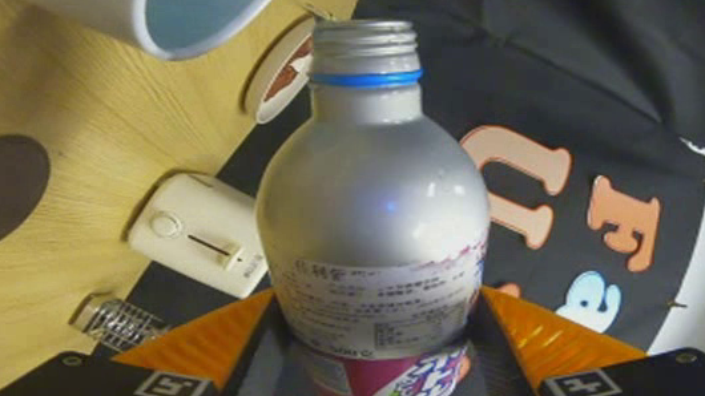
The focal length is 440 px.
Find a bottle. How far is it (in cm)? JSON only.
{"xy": [371, 197], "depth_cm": 9.5}
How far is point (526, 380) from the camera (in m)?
0.081
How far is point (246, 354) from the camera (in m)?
0.096
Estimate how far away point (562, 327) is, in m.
0.102
